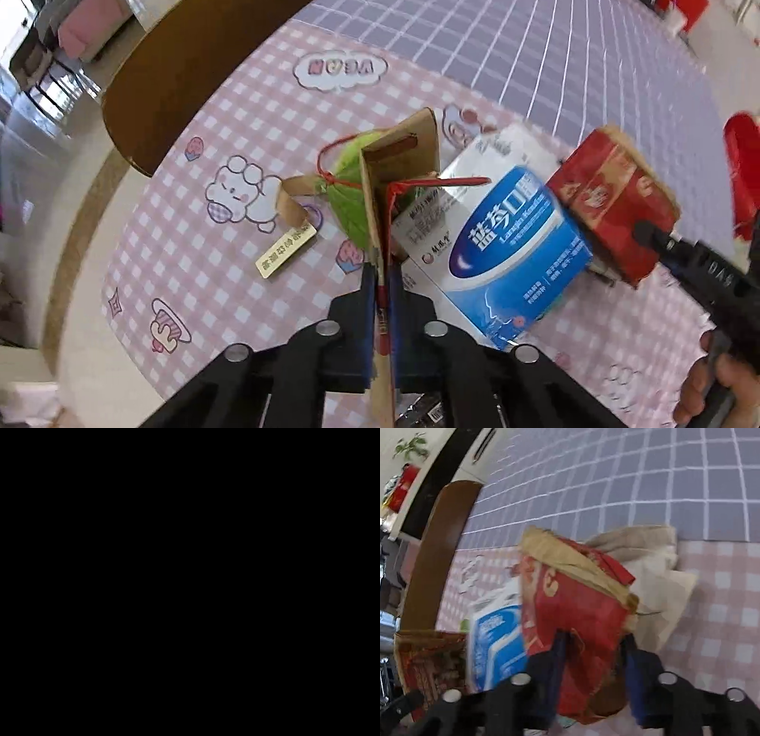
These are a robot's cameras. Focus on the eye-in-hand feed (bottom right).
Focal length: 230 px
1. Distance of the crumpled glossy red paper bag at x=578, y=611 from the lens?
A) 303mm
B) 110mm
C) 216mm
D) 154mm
B)
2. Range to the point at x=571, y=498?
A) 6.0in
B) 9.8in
B)
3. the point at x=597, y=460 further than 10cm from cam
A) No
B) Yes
B)
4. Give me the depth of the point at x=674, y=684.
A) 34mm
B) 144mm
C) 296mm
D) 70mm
D)
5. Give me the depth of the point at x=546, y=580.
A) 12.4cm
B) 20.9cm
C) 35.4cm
A)
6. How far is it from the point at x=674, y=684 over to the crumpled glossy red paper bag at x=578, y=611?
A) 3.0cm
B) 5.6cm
B)
